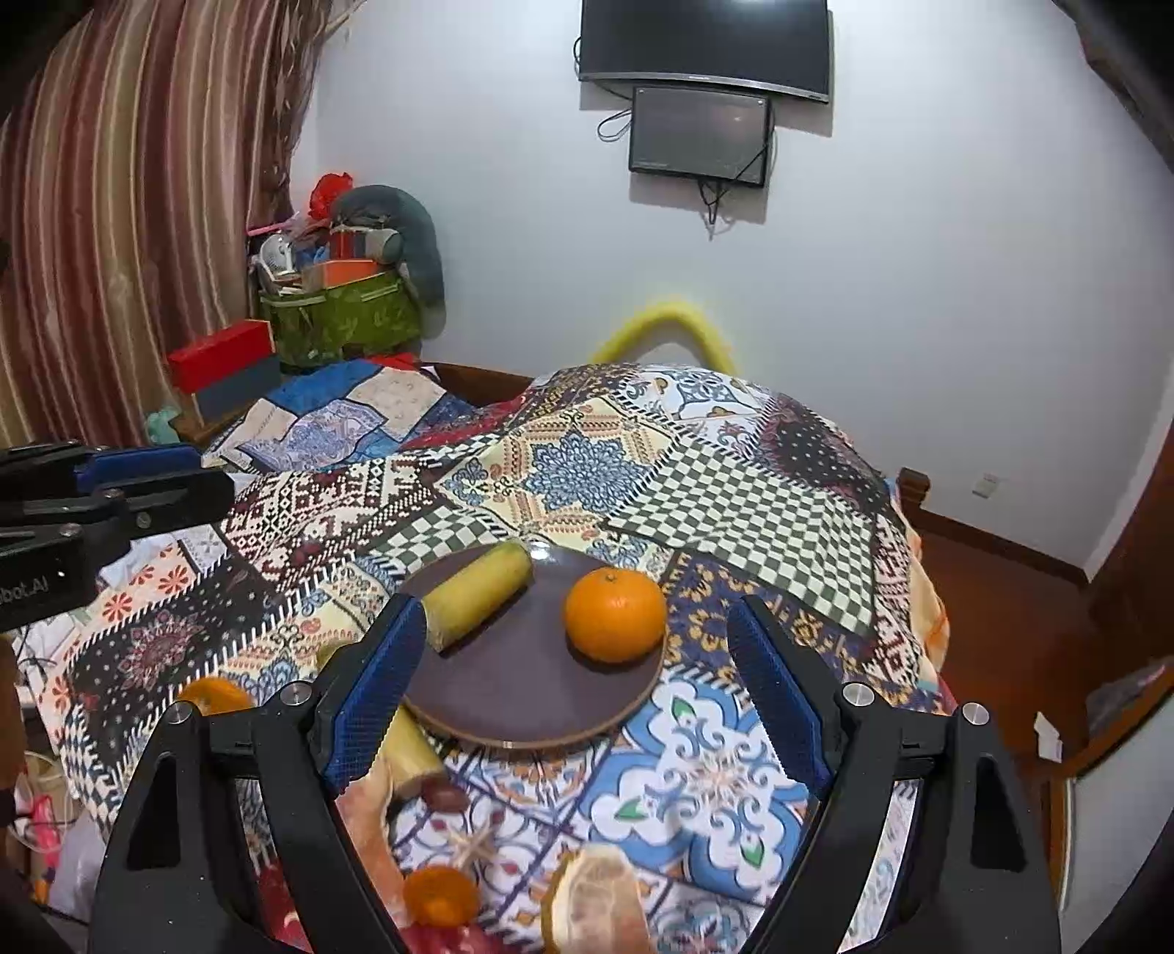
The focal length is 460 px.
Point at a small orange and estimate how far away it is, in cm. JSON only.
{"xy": [613, 614], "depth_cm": 26.9}
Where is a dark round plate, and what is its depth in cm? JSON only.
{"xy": [515, 684], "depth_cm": 26.9}
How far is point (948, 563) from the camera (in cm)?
117.3
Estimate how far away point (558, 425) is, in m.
0.524
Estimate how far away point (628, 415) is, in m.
0.557
